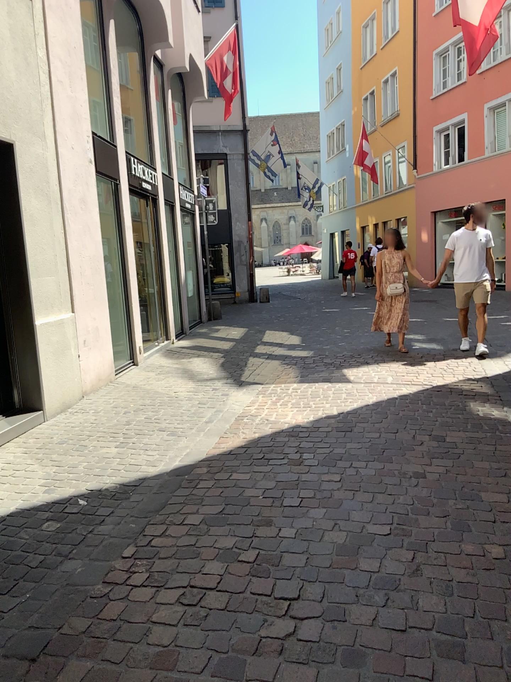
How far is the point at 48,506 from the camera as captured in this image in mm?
3195

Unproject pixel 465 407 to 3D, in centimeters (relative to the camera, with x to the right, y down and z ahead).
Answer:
(174, 57, 472)

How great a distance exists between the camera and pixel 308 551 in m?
2.56

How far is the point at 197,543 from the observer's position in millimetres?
2713

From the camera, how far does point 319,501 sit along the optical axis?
3078 millimetres

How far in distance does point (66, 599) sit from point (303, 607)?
992mm

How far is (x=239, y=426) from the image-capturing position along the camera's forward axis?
194 inches

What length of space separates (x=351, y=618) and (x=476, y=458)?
72.7 inches

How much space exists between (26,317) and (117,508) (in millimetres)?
2453

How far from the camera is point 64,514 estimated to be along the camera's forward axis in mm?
3117

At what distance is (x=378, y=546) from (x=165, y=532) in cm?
105

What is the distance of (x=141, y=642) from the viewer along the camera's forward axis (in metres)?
2.06

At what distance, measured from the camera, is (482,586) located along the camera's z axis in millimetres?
2268

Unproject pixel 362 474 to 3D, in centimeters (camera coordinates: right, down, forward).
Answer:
(63, 81, 341)

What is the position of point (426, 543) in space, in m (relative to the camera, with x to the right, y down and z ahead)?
(0.77, 0.93, 2.59)

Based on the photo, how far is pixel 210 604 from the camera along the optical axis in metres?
2.23
